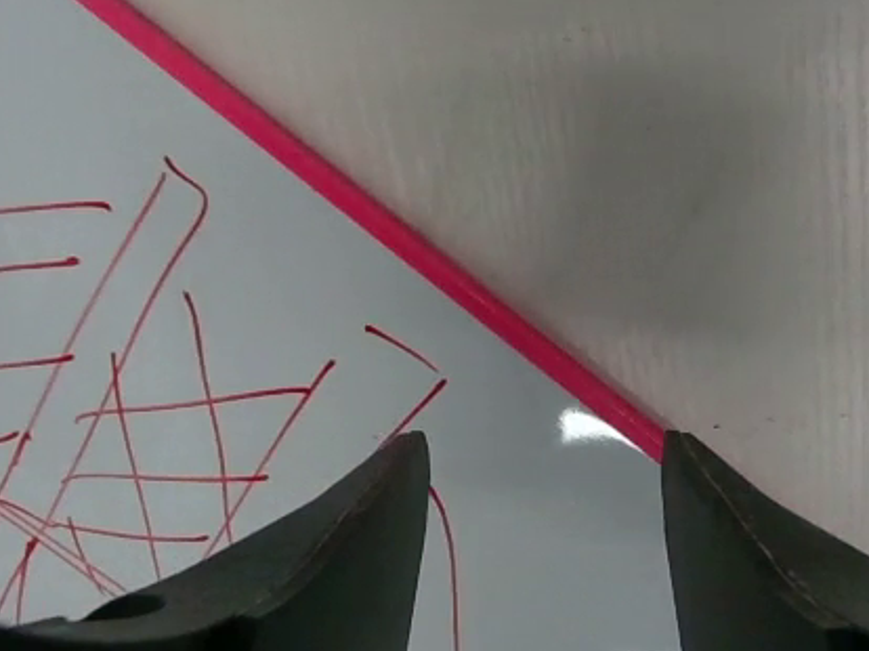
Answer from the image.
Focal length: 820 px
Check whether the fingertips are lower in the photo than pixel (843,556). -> no
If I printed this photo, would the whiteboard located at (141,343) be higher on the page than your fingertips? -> yes
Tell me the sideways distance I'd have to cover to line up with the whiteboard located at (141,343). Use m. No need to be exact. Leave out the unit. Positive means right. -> -0.11
